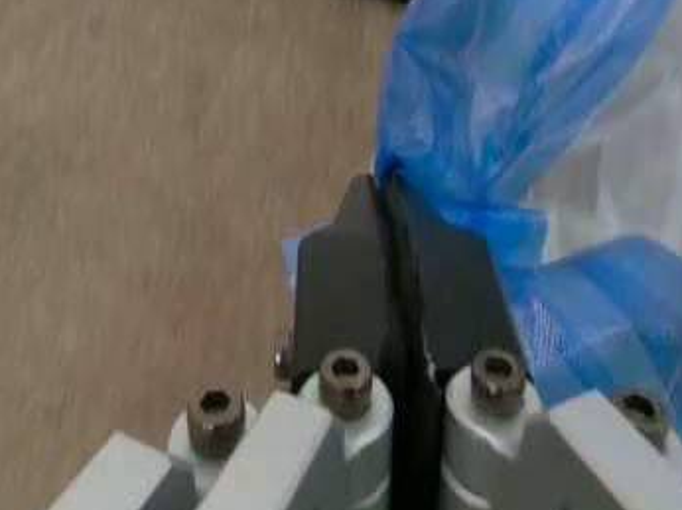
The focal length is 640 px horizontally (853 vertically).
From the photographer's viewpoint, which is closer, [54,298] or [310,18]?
[54,298]

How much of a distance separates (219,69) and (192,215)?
99 millimetres

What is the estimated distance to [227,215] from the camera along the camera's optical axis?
47.1 centimetres

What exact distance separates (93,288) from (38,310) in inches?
1.38

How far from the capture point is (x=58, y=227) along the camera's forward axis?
0.427m

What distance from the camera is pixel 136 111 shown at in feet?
1.542

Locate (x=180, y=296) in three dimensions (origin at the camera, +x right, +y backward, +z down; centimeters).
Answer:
(-11.1, -44.2, 2.1)

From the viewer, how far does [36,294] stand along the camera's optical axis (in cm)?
41.0

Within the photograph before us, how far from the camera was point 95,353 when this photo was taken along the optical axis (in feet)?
1.354

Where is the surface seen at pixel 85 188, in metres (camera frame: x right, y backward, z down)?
(-0.178, -0.441, -0.035)

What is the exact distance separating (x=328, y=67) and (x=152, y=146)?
0.159 m

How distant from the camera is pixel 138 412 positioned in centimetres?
41.2

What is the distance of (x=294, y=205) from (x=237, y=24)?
0.127 m

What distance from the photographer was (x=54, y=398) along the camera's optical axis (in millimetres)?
397

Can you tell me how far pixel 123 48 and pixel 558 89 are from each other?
41.4 cm

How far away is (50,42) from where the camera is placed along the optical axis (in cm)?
46.2

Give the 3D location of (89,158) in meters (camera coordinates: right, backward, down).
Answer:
(-0.178, -0.448, -0.052)

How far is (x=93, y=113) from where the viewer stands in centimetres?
45.8

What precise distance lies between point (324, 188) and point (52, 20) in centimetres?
22.6
